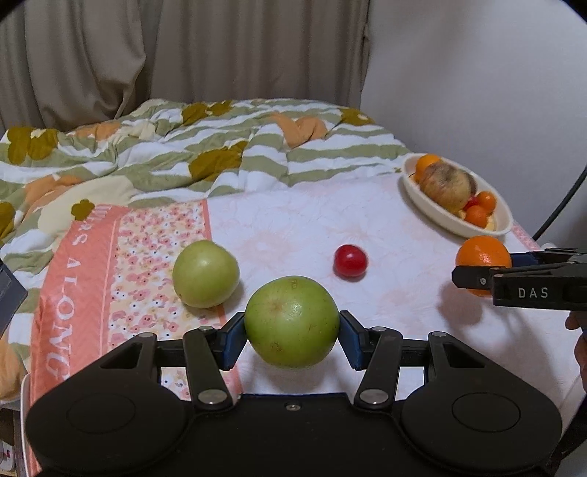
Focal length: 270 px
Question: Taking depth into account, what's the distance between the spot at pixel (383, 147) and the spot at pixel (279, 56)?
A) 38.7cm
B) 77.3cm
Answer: B

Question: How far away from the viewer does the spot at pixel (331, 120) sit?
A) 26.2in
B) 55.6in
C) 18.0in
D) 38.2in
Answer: D

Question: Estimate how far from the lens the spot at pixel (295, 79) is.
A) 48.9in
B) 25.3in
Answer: A

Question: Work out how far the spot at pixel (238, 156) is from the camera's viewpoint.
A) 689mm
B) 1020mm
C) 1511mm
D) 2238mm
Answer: A

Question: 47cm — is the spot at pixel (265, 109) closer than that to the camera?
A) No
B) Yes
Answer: A

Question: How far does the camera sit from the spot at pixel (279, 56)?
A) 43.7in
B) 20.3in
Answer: A

